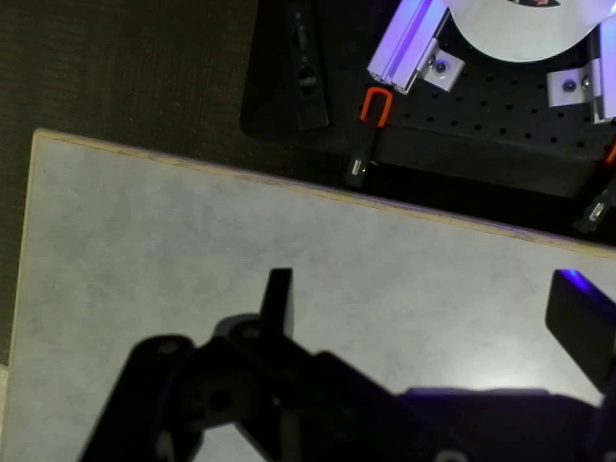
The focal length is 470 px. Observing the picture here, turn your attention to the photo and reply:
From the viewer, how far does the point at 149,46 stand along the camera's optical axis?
149.8 centimetres

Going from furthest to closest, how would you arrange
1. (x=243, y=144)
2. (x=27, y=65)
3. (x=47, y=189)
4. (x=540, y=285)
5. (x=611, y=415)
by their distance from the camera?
(x=27, y=65) → (x=243, y=144) → (x=47, y=189) → (x=540, y=285) → (x=611, y=415)

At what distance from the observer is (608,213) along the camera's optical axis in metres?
0.49

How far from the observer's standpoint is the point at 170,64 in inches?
58.36

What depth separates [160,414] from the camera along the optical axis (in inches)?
3.50

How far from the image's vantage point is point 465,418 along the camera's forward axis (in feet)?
0.29

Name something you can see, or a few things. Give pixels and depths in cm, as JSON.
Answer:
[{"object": "black robot base plate", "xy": [502, 128], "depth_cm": 49.0}]

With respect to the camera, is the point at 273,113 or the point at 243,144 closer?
the point at 273,113

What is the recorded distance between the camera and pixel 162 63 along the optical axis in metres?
1.49

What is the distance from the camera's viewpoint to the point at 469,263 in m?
0.50

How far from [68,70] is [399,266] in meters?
1.50

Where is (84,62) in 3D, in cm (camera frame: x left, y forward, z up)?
(72.2, 157.6, 54.6)

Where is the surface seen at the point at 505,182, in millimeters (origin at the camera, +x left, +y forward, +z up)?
(-214, 497, 52)

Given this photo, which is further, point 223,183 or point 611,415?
point 223,183

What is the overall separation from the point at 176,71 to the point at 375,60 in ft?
3.78

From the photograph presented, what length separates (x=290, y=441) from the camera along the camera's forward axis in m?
0.10

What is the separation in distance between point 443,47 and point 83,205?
49.4 centimetres

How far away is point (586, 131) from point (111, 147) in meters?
0.56
